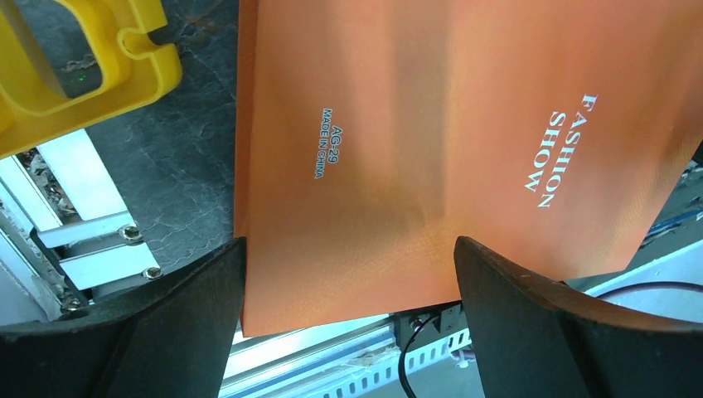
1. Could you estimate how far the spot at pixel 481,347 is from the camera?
Around 12 cm.
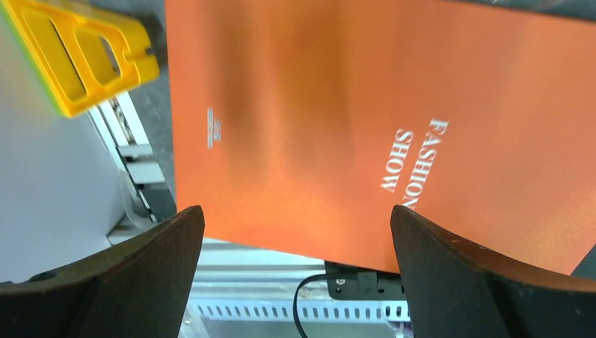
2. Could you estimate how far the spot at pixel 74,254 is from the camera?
Around 29 cm.
